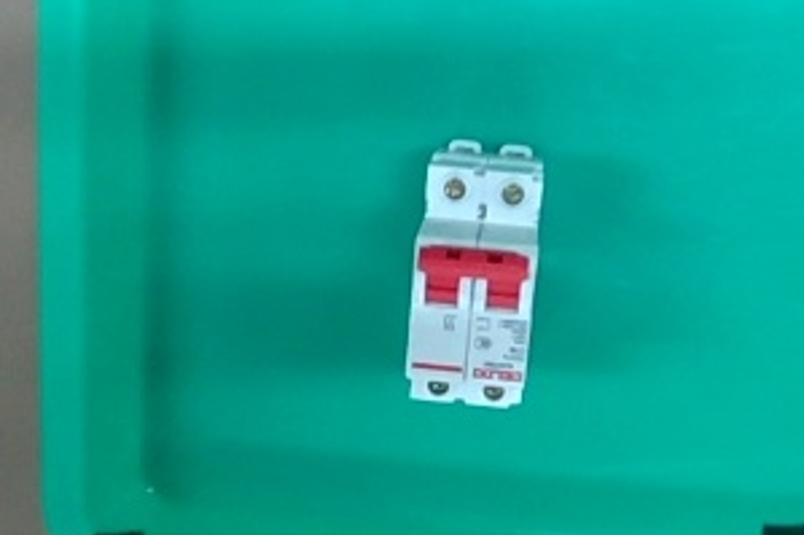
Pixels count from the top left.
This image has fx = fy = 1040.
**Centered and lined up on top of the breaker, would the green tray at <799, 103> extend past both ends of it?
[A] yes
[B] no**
A

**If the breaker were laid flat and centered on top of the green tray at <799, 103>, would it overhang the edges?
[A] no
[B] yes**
A

